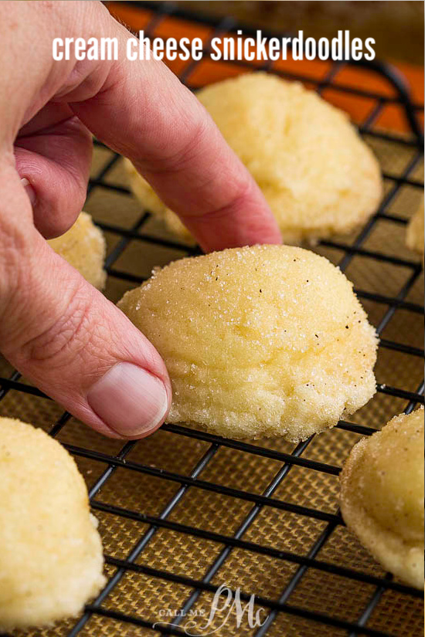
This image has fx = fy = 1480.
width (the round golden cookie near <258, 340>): 0.05m
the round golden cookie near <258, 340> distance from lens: 0.27m
